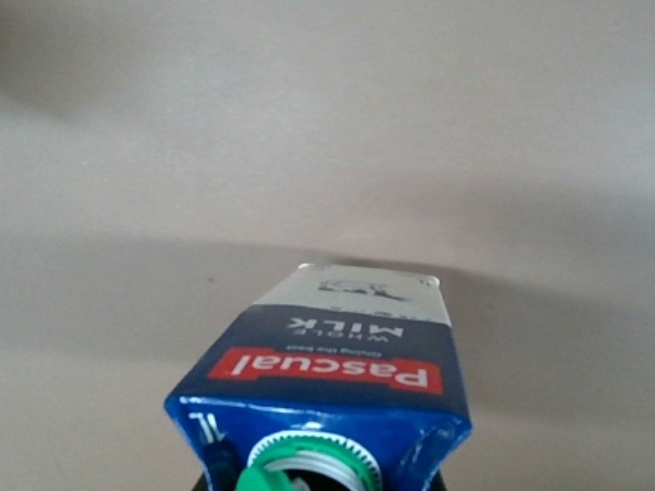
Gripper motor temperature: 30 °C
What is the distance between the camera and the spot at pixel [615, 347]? ~0.364 m.
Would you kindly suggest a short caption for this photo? Pascual whole milk carton seen from above
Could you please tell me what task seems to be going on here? Possibly handling or picking up a carton
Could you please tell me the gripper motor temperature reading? 30 °C
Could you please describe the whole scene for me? A blue and white Pascual whole milk carton with a green cap area is seen from above, near the bottom edge of the view. Its label appears upside down, with the brand name on a red band. The background is a plain beige surface with soft shadows.
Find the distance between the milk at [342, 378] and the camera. ~0.141 m.
